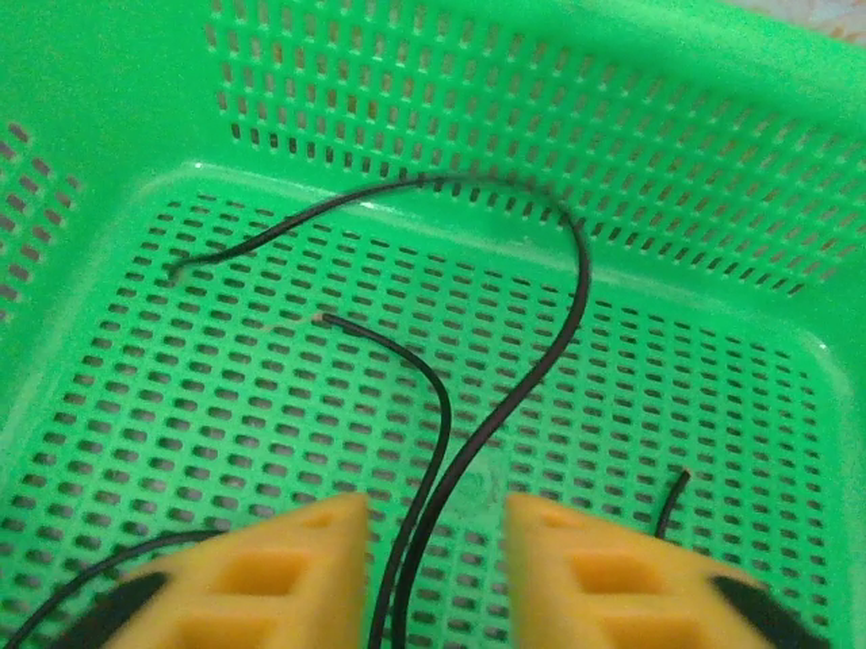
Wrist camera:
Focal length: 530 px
The straight-line distance between the gripper tips and the green basket at (698, 127) is 14 cm.
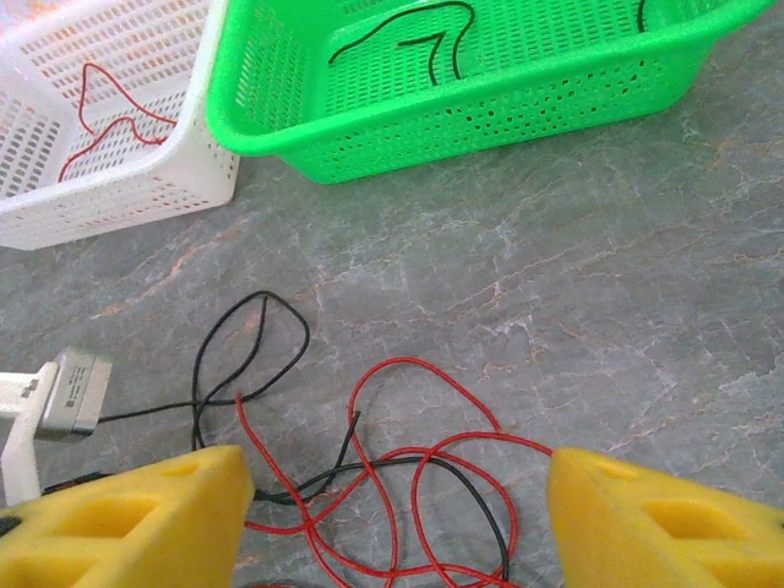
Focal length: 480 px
The straight-line distance between the gripper tips and the white basket at (126, 183) is 37 cm.
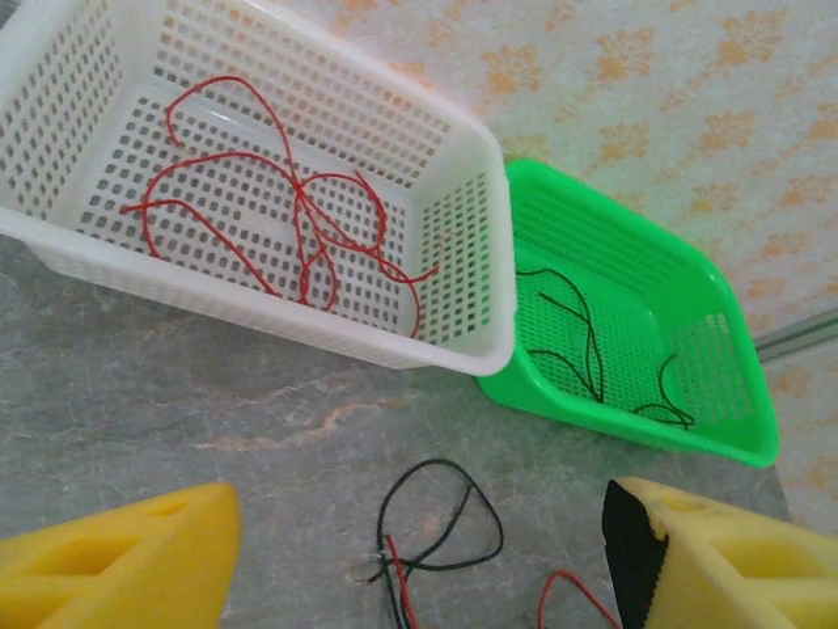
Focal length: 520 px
The straight-line distance between the gripper tips and the white basket at (92, 68) is 39 cm.
